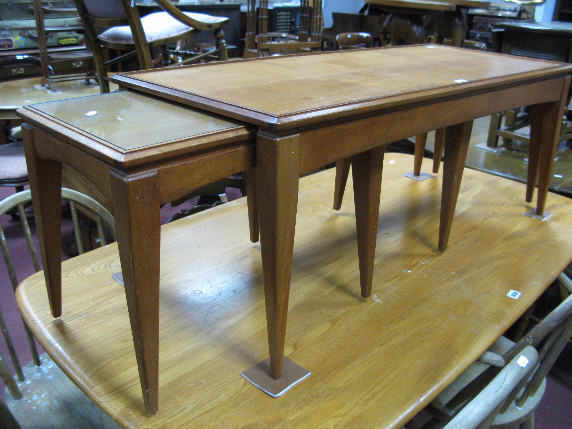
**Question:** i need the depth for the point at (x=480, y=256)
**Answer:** 163.5 cm

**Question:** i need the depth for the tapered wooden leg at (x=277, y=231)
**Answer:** 108.7 cm

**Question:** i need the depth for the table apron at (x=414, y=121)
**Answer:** 128.4 cm

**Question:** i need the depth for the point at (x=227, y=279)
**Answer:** 148.9 cm

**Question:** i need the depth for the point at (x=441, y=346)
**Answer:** 129.5 cm

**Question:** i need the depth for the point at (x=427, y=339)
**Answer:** 131.5 cm

